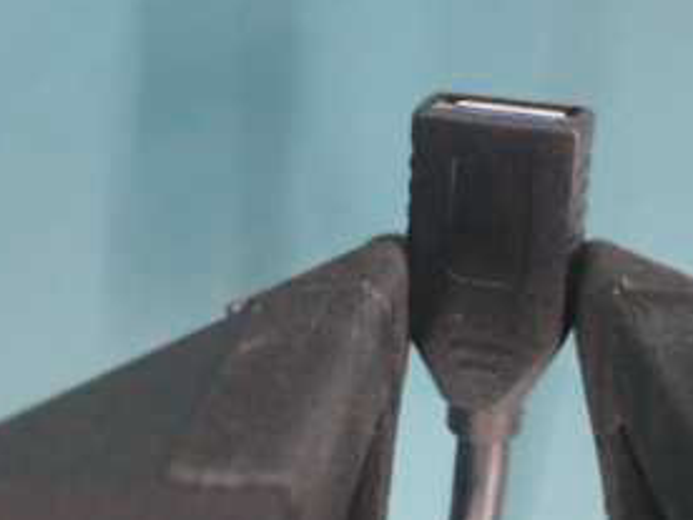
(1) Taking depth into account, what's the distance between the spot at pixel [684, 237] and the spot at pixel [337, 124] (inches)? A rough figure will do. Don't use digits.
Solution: two inches
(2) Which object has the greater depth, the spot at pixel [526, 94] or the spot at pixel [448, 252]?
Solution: the spot at pixel [526, 94]
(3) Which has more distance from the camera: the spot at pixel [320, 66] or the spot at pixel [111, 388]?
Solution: the spot at pixel [320, 66]
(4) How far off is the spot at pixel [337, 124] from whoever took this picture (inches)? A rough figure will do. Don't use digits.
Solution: eight inches
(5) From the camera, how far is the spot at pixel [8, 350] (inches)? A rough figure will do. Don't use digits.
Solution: eight inches
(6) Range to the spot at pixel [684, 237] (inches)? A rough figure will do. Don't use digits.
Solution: eight inches
